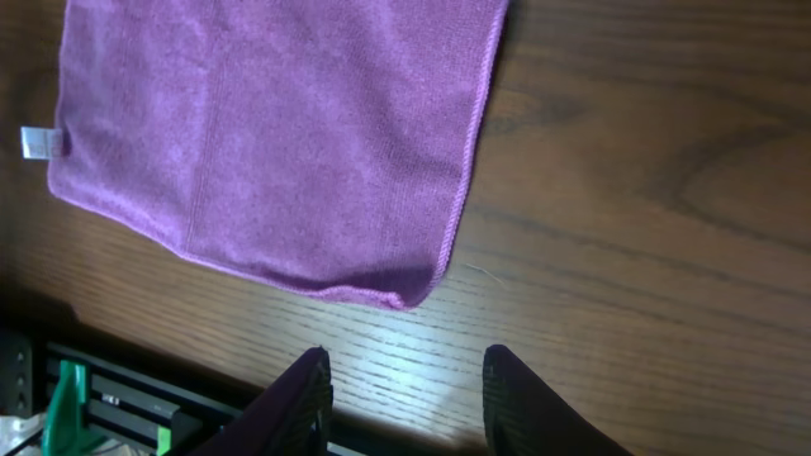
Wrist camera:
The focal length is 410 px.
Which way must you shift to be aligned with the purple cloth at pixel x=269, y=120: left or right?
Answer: left
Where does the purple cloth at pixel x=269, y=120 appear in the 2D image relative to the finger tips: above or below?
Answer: above
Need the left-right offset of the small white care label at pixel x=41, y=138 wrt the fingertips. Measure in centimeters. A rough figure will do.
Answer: left by 25 centimeters
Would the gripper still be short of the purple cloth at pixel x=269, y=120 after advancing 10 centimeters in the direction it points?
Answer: yes
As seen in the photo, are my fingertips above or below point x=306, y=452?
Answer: above
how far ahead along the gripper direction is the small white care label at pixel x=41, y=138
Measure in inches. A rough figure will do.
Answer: 8 inches
